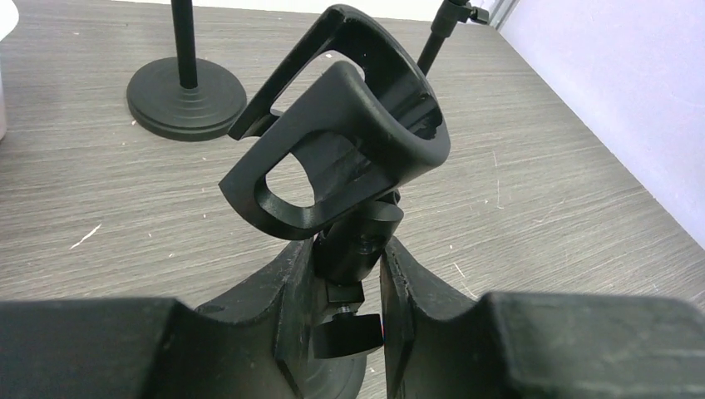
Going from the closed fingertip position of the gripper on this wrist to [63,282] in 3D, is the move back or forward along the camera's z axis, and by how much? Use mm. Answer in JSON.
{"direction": "forward", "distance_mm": 91}

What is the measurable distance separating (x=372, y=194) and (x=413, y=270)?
26 millimetres

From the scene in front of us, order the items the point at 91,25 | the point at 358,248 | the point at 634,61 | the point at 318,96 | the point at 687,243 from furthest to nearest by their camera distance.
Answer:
the point at 634,61 > the point at 687,243 > the point at 91,25 > the point at 358,248 > the point at 318,96

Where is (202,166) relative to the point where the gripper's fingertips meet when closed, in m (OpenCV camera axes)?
(-0.134, -0.050, 0.177)

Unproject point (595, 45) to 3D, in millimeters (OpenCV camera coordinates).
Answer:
(388, -249, 566)

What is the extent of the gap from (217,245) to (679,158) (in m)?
0.609

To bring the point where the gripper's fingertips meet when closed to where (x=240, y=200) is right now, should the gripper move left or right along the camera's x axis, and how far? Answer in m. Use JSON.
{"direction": "left", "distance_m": 0.030}

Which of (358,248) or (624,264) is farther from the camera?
(624,264)

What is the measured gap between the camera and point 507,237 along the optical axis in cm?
38.2

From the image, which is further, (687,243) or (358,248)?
(687,243)

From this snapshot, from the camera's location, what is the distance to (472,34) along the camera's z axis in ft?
2.160

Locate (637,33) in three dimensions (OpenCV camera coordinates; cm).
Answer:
(41.4, -24.4, 51.6)

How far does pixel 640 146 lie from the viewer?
0.531 m

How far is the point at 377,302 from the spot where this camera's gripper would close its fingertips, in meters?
0.165

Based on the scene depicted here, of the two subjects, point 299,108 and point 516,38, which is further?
point 516,38

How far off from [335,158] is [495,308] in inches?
2.75

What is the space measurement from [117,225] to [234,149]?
0.398ft

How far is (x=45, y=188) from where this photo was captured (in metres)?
0.274

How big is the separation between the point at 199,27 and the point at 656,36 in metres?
0.619

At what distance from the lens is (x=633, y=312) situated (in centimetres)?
3.4

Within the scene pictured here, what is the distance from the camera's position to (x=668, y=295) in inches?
15.71

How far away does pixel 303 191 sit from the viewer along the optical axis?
1.119 feet

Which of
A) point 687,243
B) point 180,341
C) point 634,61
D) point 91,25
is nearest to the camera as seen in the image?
point 180,341

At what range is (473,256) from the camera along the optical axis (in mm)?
354

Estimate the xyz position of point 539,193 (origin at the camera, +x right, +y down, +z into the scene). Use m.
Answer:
(0.232, -0.010, 0.442)

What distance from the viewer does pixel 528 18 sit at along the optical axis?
66.2 centimetres

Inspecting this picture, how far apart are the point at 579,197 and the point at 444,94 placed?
22.4 cm
